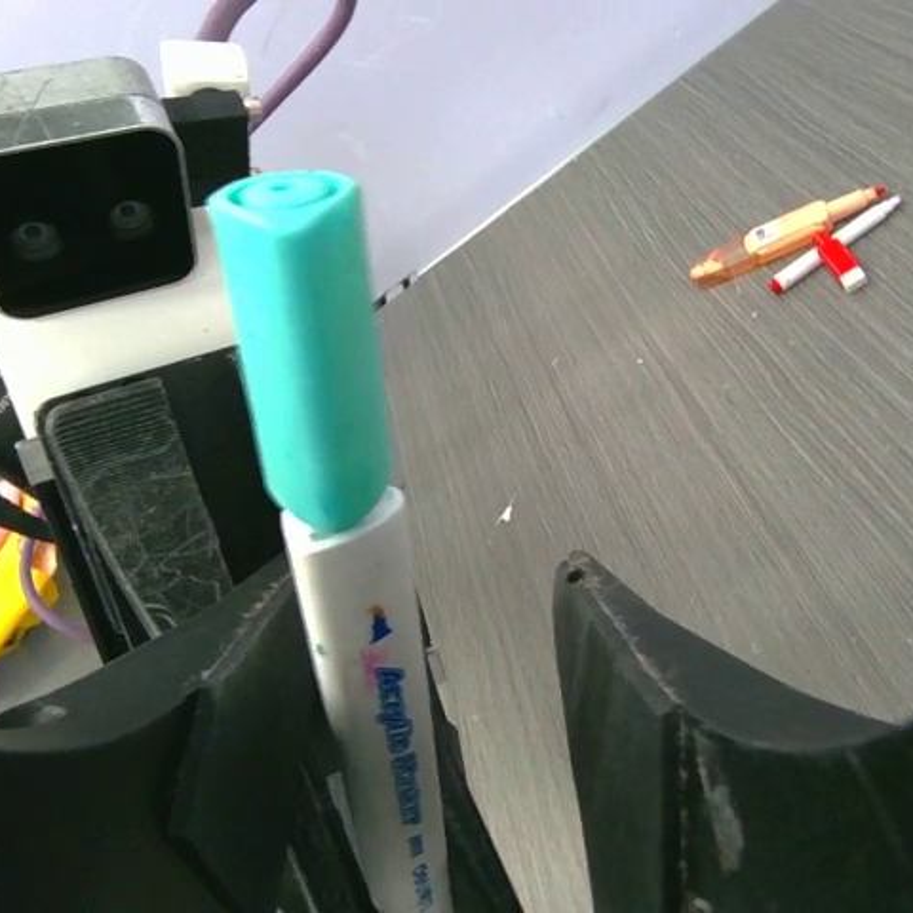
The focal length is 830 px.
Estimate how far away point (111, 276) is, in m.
0.168
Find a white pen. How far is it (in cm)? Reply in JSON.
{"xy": [872, 217], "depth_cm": 45.6}
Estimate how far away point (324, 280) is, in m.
0.065
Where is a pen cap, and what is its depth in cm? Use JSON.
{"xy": [290, 217], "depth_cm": 6.2}
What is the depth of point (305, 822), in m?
0.124
